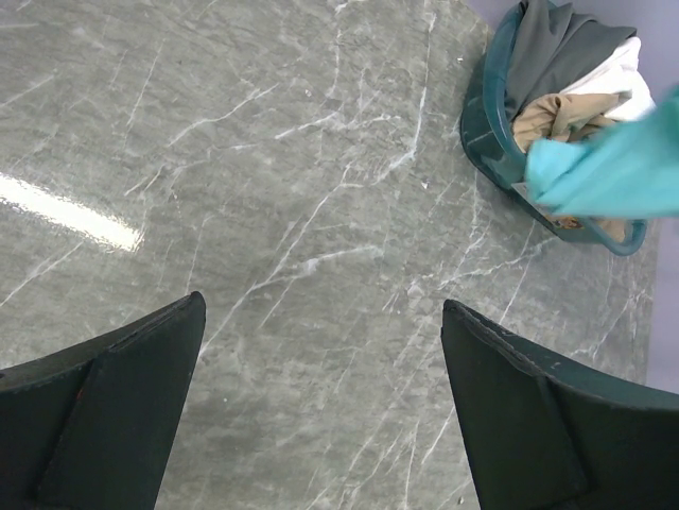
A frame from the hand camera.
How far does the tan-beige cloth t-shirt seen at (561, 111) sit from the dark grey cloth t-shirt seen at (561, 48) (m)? Around 0.080 m, point to point.
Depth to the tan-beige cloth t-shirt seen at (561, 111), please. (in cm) Its depth is about 46.6 cm.
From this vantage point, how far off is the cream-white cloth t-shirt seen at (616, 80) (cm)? I'd say 48.9 cm.
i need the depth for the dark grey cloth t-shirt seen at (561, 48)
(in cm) Depth: 47.9 cm.
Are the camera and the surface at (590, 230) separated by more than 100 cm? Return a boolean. False
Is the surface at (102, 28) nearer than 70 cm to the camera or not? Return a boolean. True
